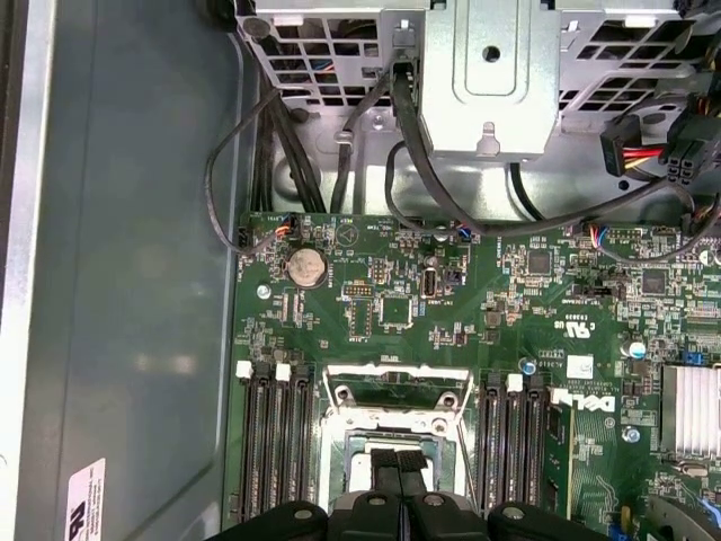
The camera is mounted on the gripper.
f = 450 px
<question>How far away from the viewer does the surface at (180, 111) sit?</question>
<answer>Relative to the camera, the surface at (180, 111) sits at a depth of 7.2 inches.</answer>
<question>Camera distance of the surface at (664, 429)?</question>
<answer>The z-distance from the camera to the surface at (664, 429) is 8.7 inches.</answer>
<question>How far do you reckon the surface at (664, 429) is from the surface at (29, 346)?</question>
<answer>The distance separating the surface at (664, 429) and the surface at (29, 346) is roughly 10.5 inches.</answer>
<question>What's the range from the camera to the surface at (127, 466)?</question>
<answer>The distance between the lens and the surface at (127, 466) is 6.2 inches.</answer>
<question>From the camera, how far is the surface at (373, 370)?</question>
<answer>The camera is separated from the surface at (373, 370) by 9.3 inches.</answer>
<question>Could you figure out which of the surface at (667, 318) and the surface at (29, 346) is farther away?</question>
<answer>Given the surface at (667, 318) and the surface at (29, 346), the farther one from the lens is the surface at (667, 318).</answer>
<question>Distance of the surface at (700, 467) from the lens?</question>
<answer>Looking through the camera, the surface at (700, 467) is about 8.7 inches away.</answer>
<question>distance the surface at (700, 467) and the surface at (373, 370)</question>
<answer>In the real scene, the surface at (700, 467) and the surface at (373, 370) are separated by 6.7 inches, point to point.</answer>
